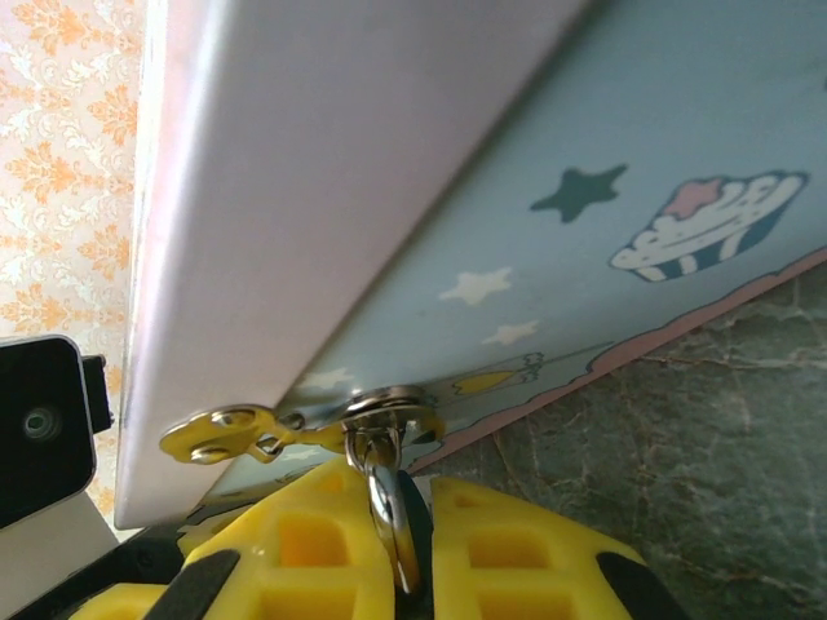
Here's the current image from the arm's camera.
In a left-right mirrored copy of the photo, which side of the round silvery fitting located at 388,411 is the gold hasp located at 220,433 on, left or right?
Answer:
Right
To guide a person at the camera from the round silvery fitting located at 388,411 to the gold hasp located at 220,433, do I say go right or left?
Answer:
Left
